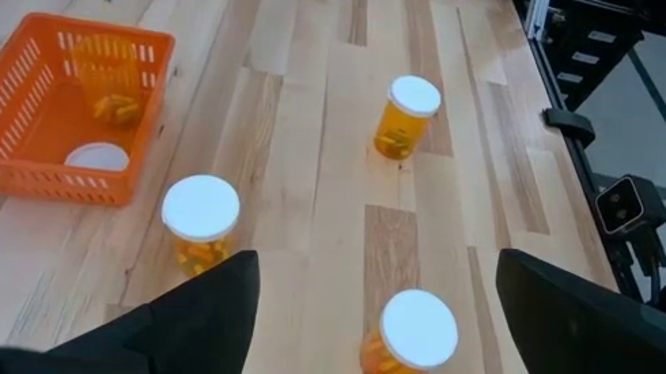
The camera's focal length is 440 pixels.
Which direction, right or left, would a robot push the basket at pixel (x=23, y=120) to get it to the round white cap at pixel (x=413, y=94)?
right
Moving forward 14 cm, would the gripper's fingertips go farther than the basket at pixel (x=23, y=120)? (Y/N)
N
